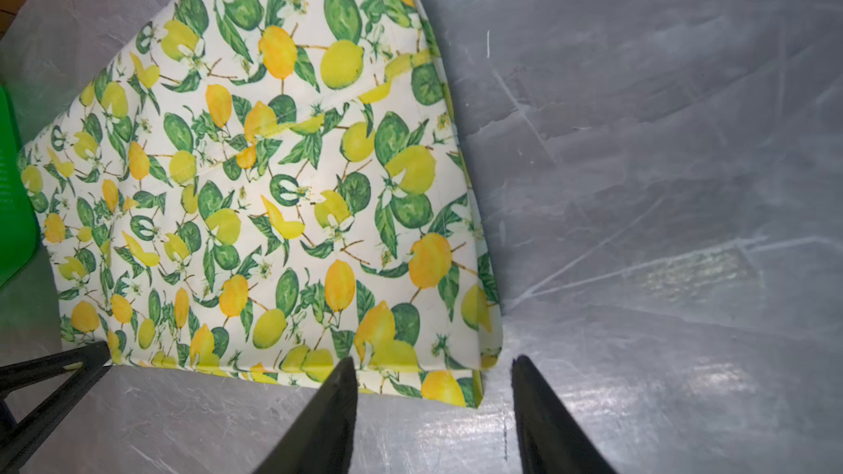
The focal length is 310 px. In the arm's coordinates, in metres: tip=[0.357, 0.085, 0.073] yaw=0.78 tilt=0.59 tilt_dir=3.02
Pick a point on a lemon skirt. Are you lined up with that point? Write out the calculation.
Lemon skirt: at (245, 181)
Going straight down, the gripper lands at: (468, 320)
Error right in the image: about -0.144 m
Error up in the image: about 0.058 m
Image right, in the arm's axes = (cos(yaw), sin(yaw)) = (cos(0.78), sin(0.78)) = (0.711, 0.703)
Image up, in the arm's axes = (-sin(yaw), cos(yaw)) = (-0.703, 0.711)
Move = error right * image right + error up * image up = -0.144 * (0.711, 0.703) + 0.058 * (-0.703, 0.711) = (-0.143, -0.060) m
New position = tip + move = (0.357, 0.085) + (-0.143, -0.060) = (0.214, 0.025) m
Distance to move = sqrt((-0.143)^2 + (-0.060)^2) = 0.155 m
Lined up (within 0.02 m)? 0.155 >= 0.02, so no
